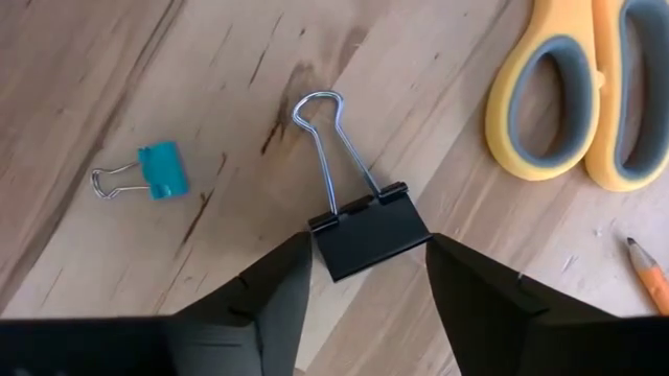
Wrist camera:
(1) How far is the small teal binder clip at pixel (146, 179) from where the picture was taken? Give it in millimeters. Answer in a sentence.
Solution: Looking through the camera, the small teal binder clip at pixel (146, 179) is about 99 mm away.
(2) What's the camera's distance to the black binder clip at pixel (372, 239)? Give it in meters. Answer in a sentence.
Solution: The range from the camera to the black binder clip at pixel (372, 239) is 0.104 m.
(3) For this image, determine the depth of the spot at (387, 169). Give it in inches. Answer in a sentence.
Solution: From the viewpoint of this photo, the spot at (387, 169) is 4.5 in away.
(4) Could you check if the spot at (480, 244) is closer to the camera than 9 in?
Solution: yep
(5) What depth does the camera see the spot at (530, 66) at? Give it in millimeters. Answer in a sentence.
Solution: The depth of the spot at (530, 66) is 113 mm.
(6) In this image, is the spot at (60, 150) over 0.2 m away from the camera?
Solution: nope
